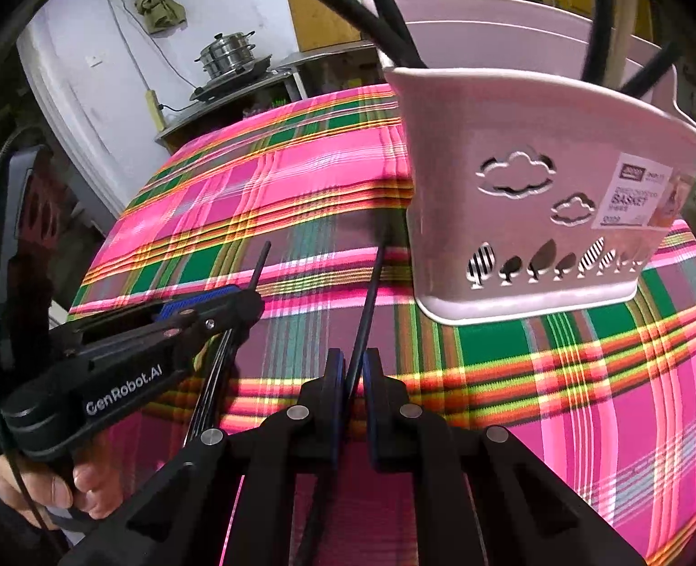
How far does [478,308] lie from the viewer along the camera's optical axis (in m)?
0.121

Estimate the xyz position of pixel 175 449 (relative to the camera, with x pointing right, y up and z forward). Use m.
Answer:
(-0.104, -0.098, 0.121)

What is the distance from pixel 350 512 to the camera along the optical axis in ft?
0.288

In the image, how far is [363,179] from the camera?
211mm

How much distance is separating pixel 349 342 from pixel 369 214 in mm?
91

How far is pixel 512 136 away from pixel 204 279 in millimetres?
210

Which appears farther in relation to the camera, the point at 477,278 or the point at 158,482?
the point at 477,278

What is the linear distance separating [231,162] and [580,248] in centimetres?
37.0

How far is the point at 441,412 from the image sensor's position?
105 mm

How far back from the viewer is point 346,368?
0.421 ft

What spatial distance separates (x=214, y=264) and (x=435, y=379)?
0.586 feet

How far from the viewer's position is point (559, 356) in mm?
101

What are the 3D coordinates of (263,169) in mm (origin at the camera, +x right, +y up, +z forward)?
(-90, 121, 271)

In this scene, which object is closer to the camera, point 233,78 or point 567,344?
point 567,344

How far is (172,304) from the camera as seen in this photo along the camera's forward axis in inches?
5.33

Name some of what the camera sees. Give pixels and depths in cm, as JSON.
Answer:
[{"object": "pink utensil basket", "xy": [533, 183], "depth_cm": 6.6}]

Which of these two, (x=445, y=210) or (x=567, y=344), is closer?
(x=445, y=210)

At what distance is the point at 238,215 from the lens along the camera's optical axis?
0.232 m
